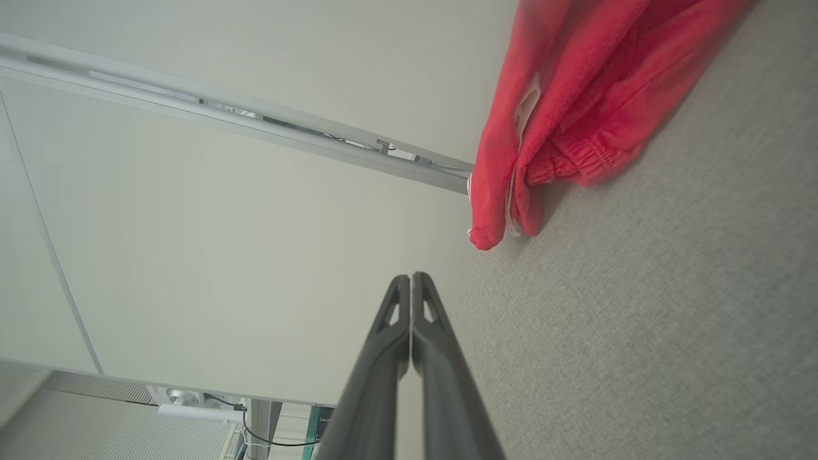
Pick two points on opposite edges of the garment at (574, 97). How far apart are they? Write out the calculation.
True span ≈ 9.3 cm
Endpoints: (507, 50), (644, 145)
Span in pixels = √((644 − 507)² + (145 − 50)²) = 167 px
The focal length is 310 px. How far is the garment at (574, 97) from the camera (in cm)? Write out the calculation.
Depth = focal length × true span / span in pixels = 310 × 9.3 / 167 = 17.3 cm
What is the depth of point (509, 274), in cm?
28.0
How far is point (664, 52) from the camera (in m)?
0.15
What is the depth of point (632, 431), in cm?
14.5
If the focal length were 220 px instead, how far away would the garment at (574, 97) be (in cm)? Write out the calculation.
Depth = focal length × true span / span in pixels = 220 × 9.3 / 167 = 12.3 cm
